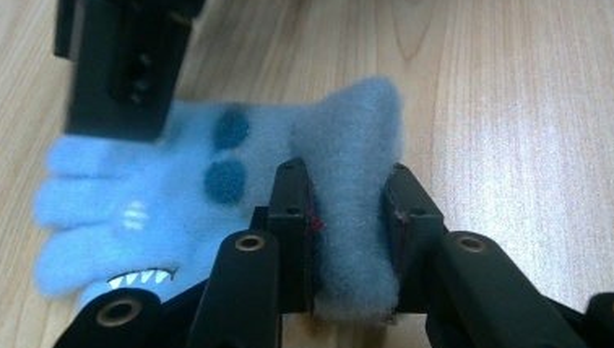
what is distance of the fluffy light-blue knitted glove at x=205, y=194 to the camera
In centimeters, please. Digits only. 9.8
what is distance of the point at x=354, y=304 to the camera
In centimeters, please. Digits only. 7.3
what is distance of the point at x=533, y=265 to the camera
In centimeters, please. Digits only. 10.4
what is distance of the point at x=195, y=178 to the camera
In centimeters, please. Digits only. 10.1
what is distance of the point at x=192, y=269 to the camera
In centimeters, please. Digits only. 9.3
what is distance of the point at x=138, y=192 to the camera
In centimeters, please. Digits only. 10.3
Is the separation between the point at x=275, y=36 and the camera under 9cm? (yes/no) no
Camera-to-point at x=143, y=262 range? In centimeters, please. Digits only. 9.6
